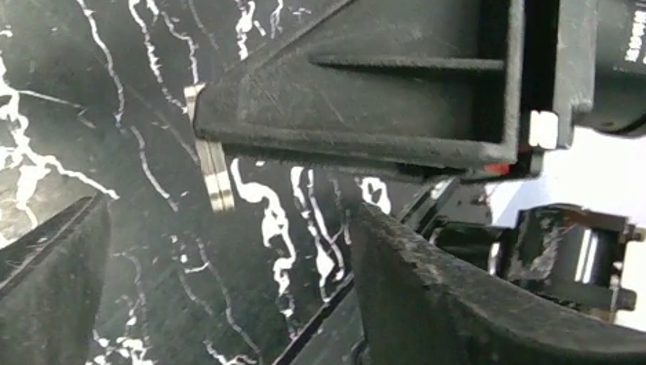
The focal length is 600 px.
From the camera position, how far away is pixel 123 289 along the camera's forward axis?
0.300 metres

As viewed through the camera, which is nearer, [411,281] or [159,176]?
[411,281]

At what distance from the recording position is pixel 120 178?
296mm

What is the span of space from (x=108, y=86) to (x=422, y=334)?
237 millimetres

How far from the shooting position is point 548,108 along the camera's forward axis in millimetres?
161

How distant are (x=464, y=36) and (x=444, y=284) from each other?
0.093 m

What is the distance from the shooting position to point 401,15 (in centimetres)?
16.5

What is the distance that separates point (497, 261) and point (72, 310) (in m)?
0.409

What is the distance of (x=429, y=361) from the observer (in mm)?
95

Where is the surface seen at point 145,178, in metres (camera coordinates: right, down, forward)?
(-0.094, -0.002, 0.307)

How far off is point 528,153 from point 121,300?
0.709 ft

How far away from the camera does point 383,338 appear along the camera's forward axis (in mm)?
121

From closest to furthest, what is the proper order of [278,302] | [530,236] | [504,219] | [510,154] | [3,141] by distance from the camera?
[510,154]
[3,141]
[278,302]
[530,236]
[504,219]

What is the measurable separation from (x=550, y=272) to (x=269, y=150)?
1.017 feet

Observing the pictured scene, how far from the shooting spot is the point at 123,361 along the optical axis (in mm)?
303

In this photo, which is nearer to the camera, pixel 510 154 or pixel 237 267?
pixel 510 154

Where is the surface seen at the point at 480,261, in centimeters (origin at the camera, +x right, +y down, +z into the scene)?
(11.7, 5.9, 48.1)

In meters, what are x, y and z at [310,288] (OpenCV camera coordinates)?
(-0.010, 0.072, 0.416)

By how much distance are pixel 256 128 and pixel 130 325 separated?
0.191 meters

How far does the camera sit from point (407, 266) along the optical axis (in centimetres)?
10.4

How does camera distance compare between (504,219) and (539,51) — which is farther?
(504,219)

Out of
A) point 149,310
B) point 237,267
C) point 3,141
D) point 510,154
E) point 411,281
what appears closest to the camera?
point 411,281

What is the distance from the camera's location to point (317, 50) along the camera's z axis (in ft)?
0.529
